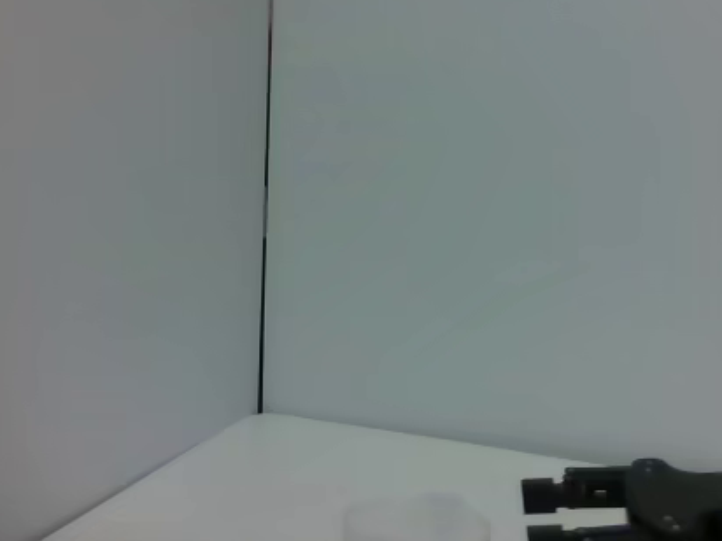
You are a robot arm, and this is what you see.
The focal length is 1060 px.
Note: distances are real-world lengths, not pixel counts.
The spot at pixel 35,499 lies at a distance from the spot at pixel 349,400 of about 0.335 m.
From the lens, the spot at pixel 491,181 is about 0.869 m away.
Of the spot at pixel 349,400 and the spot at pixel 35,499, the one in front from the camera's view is the spot at pixel 35,499.
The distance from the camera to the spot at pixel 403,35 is 0.873 m.
